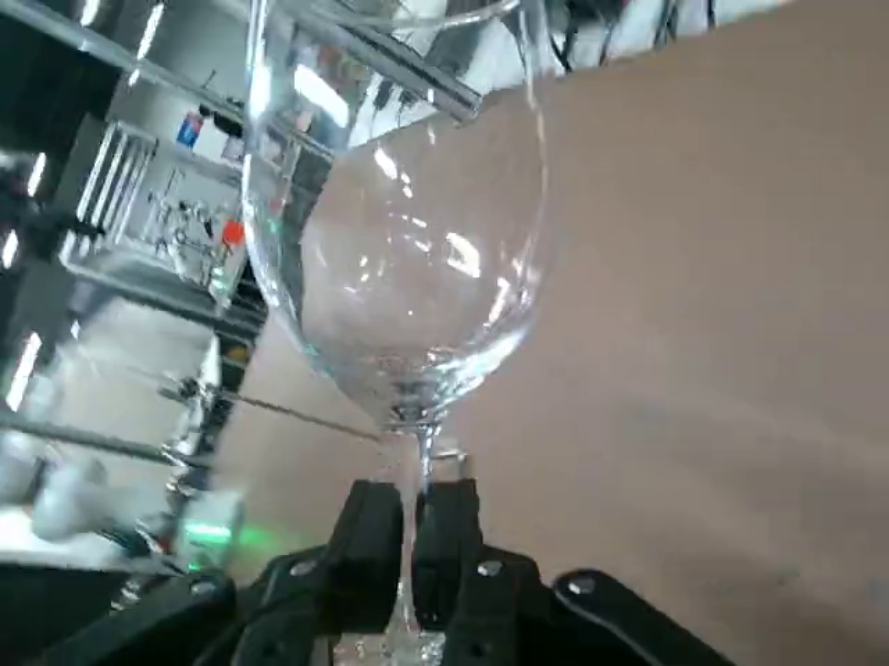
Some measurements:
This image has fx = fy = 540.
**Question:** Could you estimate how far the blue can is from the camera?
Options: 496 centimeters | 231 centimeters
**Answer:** 496 centimeters

